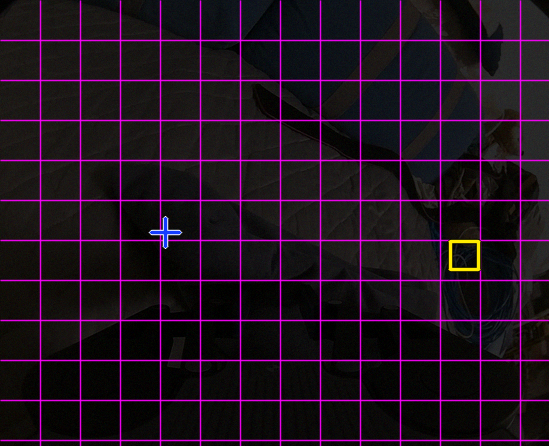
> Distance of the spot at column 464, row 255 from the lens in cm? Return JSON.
{"result_cm": 54.2}
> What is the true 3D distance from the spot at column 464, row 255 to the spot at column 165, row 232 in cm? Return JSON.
{"result_cm": 71.0}
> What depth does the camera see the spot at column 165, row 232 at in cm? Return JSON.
{"result_cm": 13.2}
